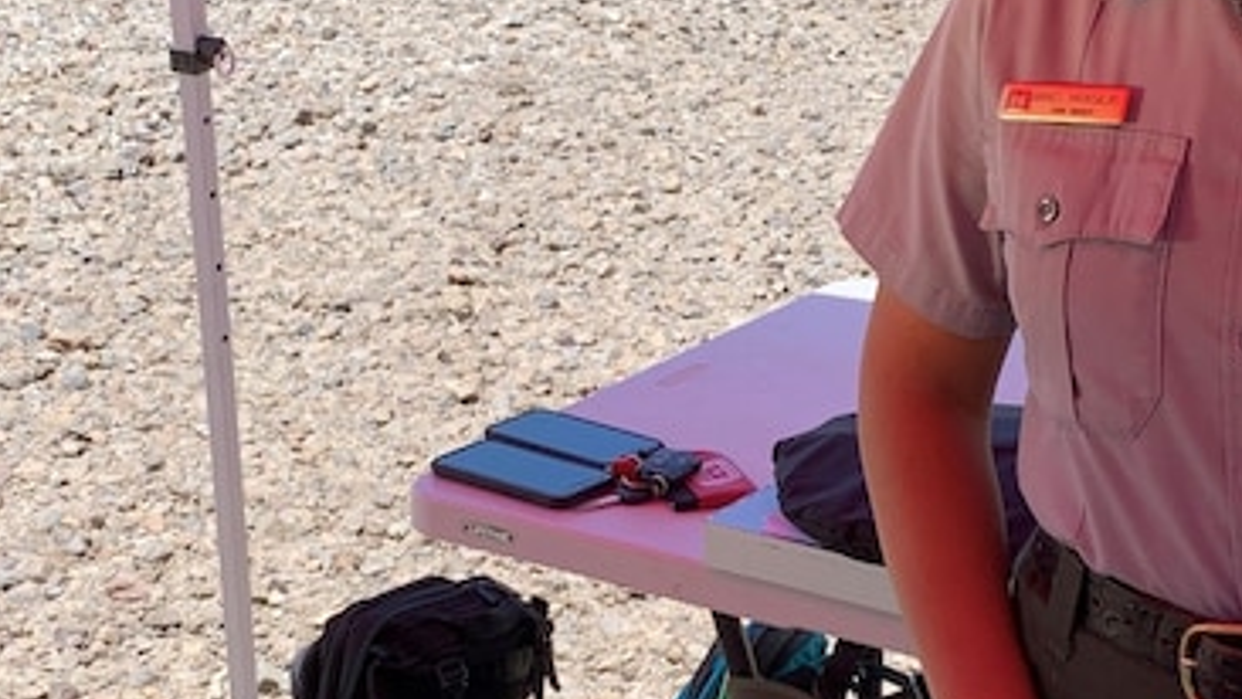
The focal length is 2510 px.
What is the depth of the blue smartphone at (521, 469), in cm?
259.0
